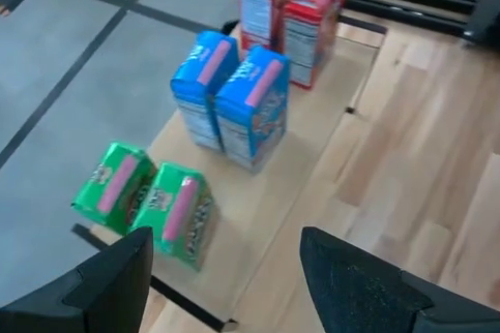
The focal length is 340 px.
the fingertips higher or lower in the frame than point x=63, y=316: Higher.
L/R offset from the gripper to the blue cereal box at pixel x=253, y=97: Right: 3.5 cm.
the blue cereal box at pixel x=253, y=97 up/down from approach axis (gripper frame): Up: 2.6 cm.
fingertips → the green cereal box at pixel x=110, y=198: 20.0 cm.
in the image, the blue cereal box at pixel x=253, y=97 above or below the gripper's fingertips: Above.
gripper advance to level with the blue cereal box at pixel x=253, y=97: 21.1 cm.
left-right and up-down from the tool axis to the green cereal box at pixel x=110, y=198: Left: 8.9 cm, then down: 5.4 cm.
